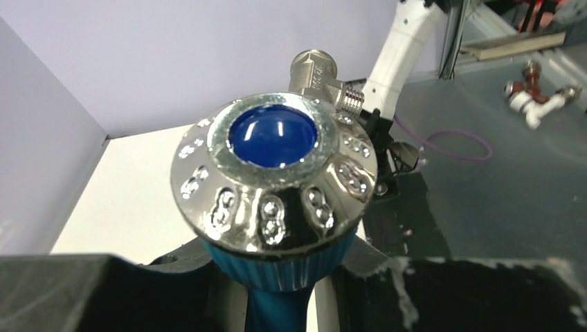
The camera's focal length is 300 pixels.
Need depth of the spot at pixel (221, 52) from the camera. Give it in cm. 77.1 cm
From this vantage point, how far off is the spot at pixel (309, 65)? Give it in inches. 6.0 in
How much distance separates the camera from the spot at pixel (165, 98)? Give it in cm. 85.9 cm
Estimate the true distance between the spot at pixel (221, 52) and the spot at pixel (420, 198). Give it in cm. 59.5 cm
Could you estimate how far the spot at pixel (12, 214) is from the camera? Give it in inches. 25.0 in
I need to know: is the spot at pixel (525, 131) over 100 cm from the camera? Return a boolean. false
